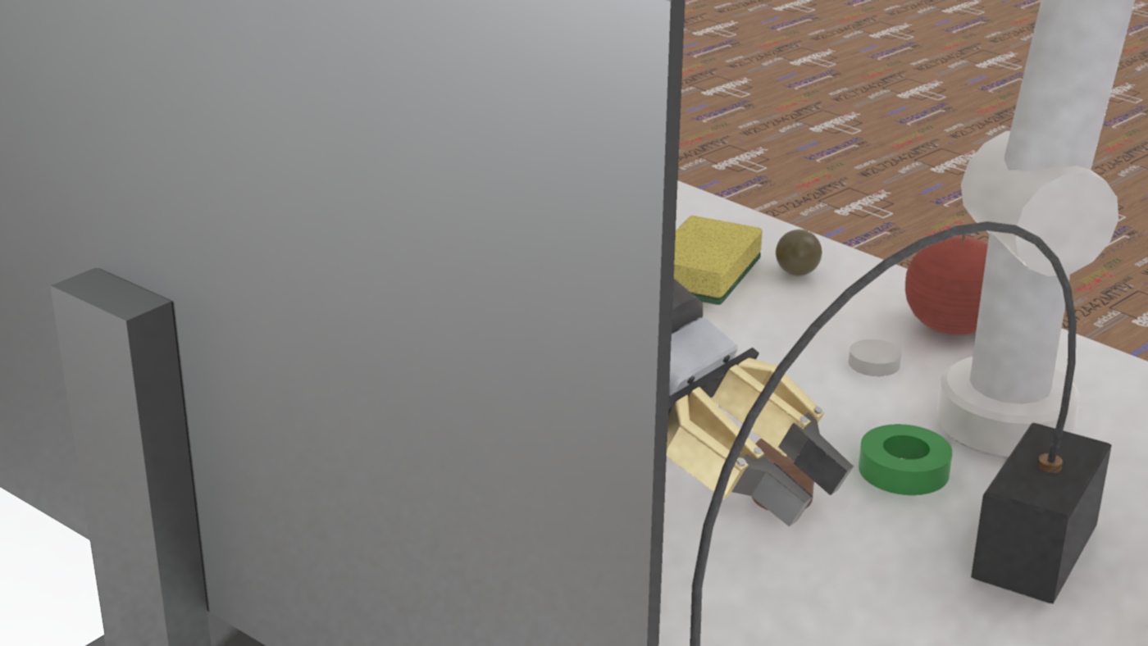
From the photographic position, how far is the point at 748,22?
4136mm

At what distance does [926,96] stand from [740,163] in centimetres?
60.5

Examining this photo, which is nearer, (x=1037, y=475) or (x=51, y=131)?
(x=51, y=131)

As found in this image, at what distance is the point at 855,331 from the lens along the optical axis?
4.355 feet

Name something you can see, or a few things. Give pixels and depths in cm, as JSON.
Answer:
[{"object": "cap", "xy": [874, 357], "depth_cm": 126.5}]

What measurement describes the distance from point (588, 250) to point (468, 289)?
65 mm

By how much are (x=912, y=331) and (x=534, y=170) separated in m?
0.81

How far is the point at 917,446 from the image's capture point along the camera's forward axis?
1149mm

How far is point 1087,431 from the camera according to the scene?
119.3 centimetres

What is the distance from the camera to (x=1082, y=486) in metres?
1.01

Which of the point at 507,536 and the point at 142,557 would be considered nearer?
the point at 507,536

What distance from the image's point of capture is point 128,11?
0.69 metres

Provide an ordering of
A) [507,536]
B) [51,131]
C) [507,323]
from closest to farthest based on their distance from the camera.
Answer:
[507,323] → [507,536] → [51,131]

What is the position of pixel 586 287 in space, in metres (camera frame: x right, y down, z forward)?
(0.004, -0.012, 0.578)

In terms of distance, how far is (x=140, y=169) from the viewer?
72.5 centimetres

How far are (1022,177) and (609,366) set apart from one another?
58.3cm

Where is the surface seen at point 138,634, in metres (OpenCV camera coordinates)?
(-0.218, 0.155, 0.826)

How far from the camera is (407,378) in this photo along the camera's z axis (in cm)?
66.0
